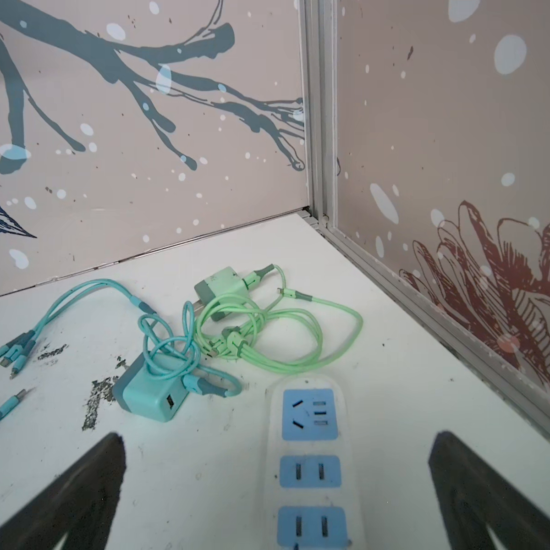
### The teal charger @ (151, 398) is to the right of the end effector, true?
No.

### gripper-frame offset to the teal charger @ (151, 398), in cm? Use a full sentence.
It's 9.1 cm to the left, 9.0 cm down and 10.0 cm forward in the gripper's frame.

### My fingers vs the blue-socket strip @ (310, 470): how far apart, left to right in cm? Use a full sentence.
The TCP must translate sideways to align with the blue-socket strip @ (310, 470), by 1.9 cm to the right.

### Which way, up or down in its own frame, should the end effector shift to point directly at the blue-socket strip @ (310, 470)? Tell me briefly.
Go down.

